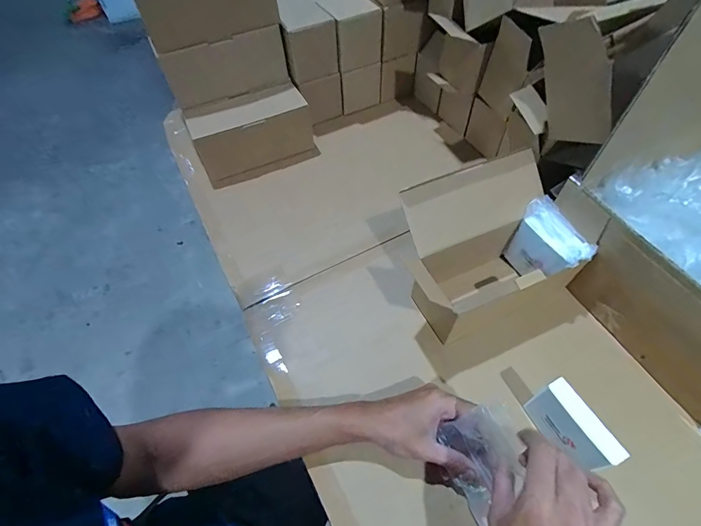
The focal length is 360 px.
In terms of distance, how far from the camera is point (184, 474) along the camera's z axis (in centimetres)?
37.3

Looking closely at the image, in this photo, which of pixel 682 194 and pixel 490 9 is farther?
pixel 490 9

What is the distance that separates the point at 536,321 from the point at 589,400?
11.7 cm

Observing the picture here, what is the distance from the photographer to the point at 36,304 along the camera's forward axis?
145.6 centimetres

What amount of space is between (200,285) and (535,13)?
4.321 ft

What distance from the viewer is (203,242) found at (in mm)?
1582

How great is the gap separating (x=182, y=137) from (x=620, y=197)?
31.12 inches

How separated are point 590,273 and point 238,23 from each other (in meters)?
0.843

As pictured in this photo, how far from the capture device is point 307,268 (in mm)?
582

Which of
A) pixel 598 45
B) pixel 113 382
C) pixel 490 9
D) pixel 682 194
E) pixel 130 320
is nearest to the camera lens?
pixel 598 45

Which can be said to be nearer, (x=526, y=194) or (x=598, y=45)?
(x=598, y=45)

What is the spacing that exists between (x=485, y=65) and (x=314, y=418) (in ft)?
2.018

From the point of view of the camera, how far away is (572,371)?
489 millimetres

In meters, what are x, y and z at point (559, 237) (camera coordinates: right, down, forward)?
(0.277, -0.034, 0.480)

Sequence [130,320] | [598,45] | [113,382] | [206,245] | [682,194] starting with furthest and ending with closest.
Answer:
[206,245], [130,320], [113,382], [682,194], [598,45]

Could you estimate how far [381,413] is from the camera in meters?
0.404

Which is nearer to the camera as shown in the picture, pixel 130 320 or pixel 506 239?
pixel 506 239

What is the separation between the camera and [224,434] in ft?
1.269

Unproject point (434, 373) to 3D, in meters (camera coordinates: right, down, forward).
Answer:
(0.112, 0.148, 0.487)

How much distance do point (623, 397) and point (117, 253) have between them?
5.831ft

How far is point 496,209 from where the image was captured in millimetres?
503

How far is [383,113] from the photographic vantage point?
2.764 feet

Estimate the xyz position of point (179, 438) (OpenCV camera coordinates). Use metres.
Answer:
(-0.177, 0.181, 0.377)
